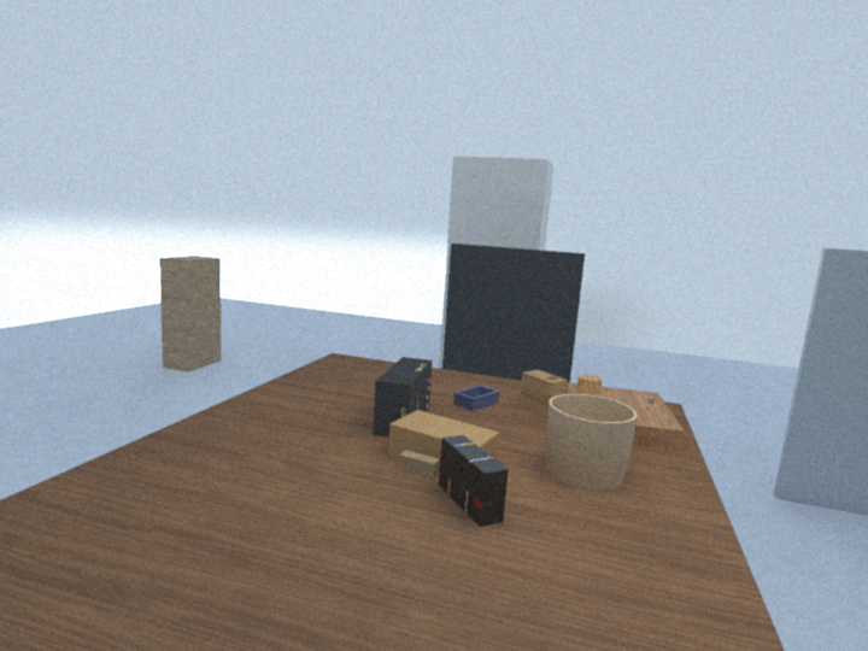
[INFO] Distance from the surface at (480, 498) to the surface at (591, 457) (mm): 178
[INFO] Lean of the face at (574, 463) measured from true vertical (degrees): 5
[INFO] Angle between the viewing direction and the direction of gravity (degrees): 79
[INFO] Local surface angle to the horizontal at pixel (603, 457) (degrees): 87
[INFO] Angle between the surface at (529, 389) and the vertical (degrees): 0
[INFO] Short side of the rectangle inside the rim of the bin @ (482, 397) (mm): 37
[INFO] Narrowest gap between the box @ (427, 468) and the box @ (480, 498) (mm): 16
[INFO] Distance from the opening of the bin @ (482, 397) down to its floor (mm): 19
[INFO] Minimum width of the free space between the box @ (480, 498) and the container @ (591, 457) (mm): 122
